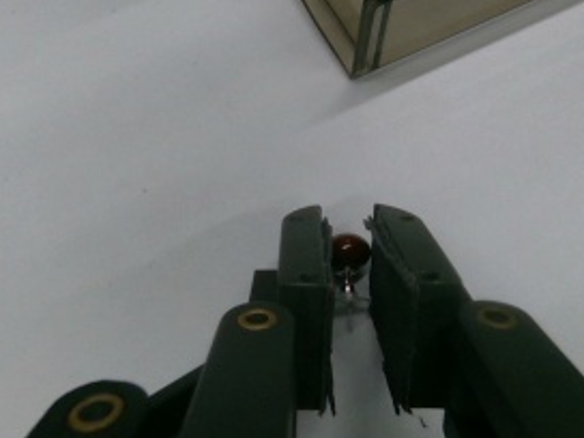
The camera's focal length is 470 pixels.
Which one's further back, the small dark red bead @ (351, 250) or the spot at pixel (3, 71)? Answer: spot at pixel (3, 71)
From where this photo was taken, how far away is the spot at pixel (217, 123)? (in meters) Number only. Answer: 0.130
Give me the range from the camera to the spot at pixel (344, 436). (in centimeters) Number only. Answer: 10.2
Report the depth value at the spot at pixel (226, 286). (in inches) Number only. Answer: 4.5
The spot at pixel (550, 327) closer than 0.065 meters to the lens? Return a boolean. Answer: false
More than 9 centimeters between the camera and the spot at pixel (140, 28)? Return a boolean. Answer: true
